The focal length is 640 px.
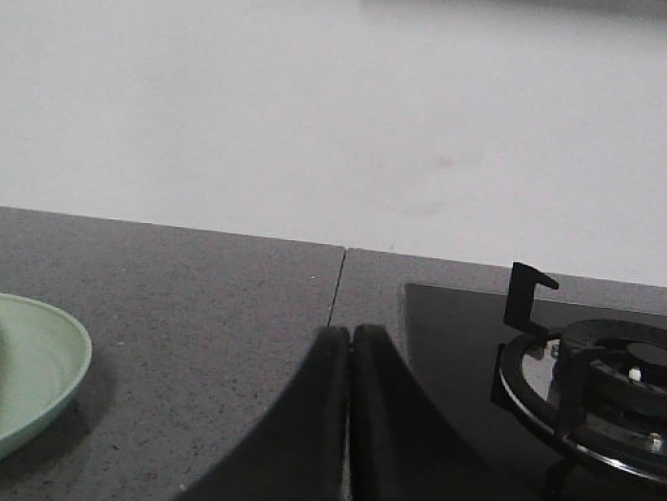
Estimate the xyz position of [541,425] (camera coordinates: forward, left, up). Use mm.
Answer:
(369, -117, -99)

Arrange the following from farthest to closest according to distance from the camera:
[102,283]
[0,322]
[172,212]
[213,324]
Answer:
[172,212]
[102,283]
[213,324]
[0,322]

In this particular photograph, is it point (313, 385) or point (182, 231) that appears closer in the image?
point (313, 385)

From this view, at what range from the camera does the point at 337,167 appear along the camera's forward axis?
65.9 cm

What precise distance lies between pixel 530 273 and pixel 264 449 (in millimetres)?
412

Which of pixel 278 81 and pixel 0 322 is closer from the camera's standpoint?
pixel 0 322

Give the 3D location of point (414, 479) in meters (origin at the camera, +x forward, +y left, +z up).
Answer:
(0.071, -0.009, -0.025)

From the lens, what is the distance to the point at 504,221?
26.01 inches

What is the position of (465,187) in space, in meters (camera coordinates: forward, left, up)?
(0.654, -0.135, 0.065)

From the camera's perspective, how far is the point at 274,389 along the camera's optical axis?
398mm

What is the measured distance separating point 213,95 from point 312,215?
0.520 feet

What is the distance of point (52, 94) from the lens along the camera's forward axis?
660 mm

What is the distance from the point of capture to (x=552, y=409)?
1.232 feet

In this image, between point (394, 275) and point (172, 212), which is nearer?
point (394, 275)

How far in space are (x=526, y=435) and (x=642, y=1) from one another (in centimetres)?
43.7

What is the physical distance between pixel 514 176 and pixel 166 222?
366mm

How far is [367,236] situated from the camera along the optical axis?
0.678 metres

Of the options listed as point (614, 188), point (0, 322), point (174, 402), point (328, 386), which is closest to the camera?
point (328, 386)

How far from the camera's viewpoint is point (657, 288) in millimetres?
655

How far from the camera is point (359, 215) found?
673mm

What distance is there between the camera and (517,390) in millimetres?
395

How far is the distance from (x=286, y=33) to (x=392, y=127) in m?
0.139

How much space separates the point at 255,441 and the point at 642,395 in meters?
0.338
